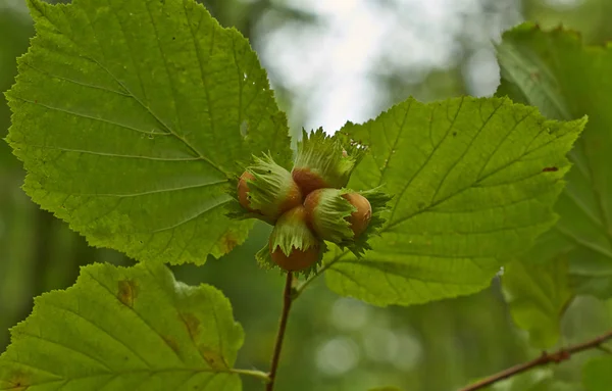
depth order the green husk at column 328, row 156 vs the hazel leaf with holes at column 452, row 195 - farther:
the hazel leaf with holes
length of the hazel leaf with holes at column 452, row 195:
3.7 in
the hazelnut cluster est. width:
1.4 in
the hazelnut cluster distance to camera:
9.4 in
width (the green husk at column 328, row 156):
0.6 in
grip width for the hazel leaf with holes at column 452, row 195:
2.4 in
